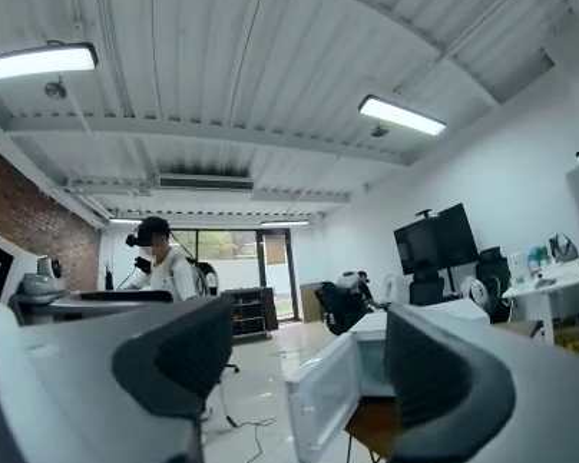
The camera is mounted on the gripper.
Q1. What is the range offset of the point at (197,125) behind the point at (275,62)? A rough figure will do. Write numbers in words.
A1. Seventy centimetres.

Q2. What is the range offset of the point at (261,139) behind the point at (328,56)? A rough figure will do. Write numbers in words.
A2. Ninety-nine centimetres.

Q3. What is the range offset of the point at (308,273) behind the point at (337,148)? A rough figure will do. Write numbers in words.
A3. Two hundred four centimetres.

